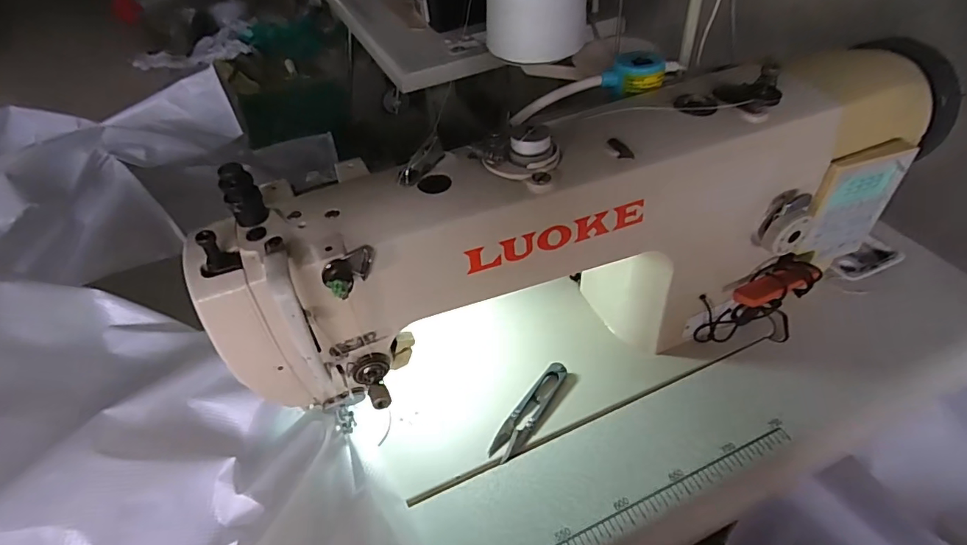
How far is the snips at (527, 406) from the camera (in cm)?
43.2
